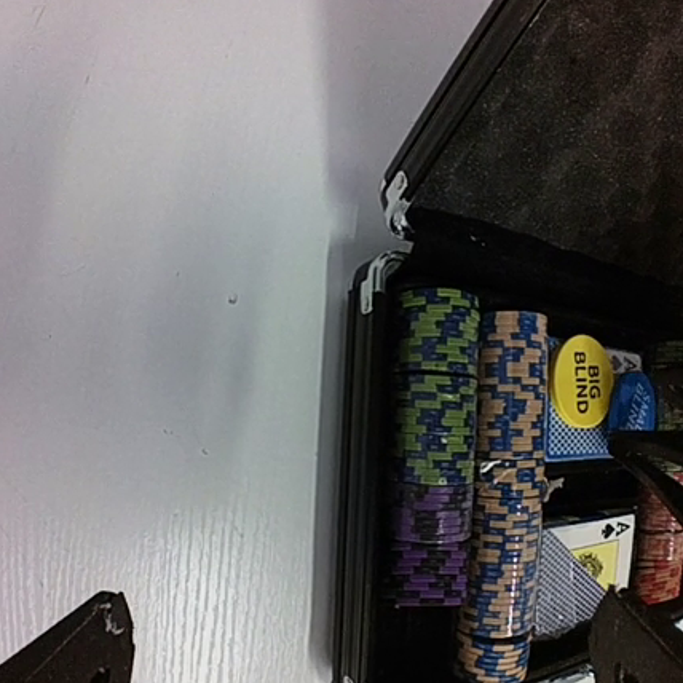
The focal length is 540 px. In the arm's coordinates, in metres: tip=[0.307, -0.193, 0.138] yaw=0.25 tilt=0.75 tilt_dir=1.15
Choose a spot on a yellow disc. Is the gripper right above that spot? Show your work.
Yellow disc: pixel (583, 375)
Going straight down, the gripper lands at: (198, 514)
Error right in the picture ≈ 0.188 m
Error up in the picture ≈ 0.061 m
Picture right, in the arm's axes = (cos(yaw), sin(yaw)) = (cos(0.25), sin(0.25)) = (0.969, 0.247)
Picture up, in the arm's axes = (-sin(yaw), cos(yaw)) = (-0.247, 0.969)
Move = error right × picture right + error up × picture up = 0.188 × (0.969, 0.247) + 0.061 × (-0.247, 0.969) = (0.167, 0.106) m
New position = tip + move = (0.307, -0.193) + (0.167, 0.106) = (0.474, -0.087) m
Length of the move = √(0.167² + 0.106²) = 0.198 m
Lined up (within 0.02 m)? 0.198 ≥ 0.02, so no
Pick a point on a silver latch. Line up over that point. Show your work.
Silver latch: pixel (396, 205)
Going straight down, the gripper lands at: (198, 514)
Error right in the picture ≈ 0.061 m
Error up in the picture ≈ 0.124 m
Picture right, in the arm's axes = (cos(yaw), sin(yaw)) = (cos(0.25), sin(0.25)) = (0.969, 0.247)
Picture up, in the arm's axes = (-sin(yaw), cos(yaw)) = (-0.247, 0.969)
Move = error right × picture right + error up × picture up = 0.061 × (0.969, 0.247) + 0.124 × (-0.247, 0.969) = (0.028, 0.135) m
New position = tip + move = (0.307, -0.193) + (0.028, 0.135) = (0.335, -0.058) m
Length of the move = √(0.028² + 0.135²) = 0.138 m
Lined up before moving (within 0.02 m)? 0.138 ≥ 0.02, so no
